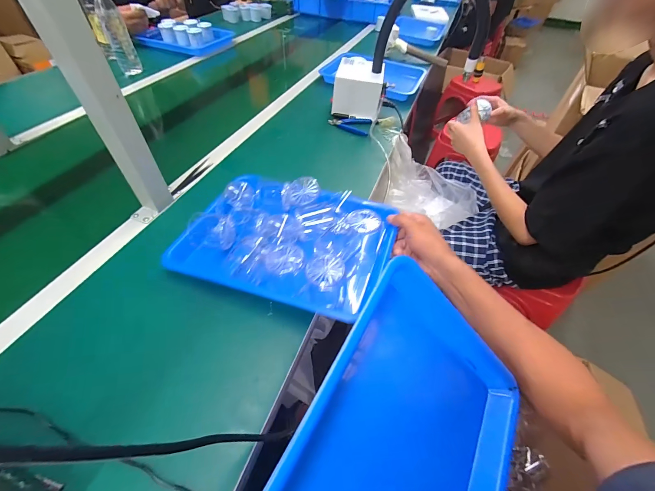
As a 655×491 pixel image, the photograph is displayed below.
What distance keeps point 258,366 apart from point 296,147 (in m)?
0.517

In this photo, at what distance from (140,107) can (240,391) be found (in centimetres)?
108.0

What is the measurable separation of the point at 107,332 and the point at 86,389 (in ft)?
0.231

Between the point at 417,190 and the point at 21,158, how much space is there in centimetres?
98.4

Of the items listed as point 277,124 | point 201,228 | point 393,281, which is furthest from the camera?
point 277,124

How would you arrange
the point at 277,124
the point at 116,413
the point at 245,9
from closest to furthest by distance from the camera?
the point at 116,413 → the point at 277,124 → the point at 245,9

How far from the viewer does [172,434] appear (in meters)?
0.351

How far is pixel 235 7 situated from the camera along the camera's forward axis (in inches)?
53.74

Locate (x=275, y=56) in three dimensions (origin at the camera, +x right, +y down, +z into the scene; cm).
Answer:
(-28.8, -104.8, 158.9)

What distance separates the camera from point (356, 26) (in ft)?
4.973

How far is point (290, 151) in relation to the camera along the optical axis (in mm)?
701

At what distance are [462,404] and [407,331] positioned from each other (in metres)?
0.131

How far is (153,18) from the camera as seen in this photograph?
1.114m

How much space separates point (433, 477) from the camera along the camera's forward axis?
29.6cm

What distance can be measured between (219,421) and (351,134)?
68.9 centimetres

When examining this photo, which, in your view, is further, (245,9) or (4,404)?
(245,9)

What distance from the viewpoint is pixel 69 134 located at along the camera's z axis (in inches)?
29.91

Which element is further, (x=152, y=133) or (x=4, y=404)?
(x=152, y=133)

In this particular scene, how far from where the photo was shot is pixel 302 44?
158.2cm

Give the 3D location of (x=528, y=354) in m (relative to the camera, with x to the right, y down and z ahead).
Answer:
(0.252, 0.137, 0.361)

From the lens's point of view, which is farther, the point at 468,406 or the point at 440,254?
the point at 440,254

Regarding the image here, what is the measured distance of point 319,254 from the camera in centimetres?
40.2

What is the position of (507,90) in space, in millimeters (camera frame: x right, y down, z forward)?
(1251, -1080, 2000)
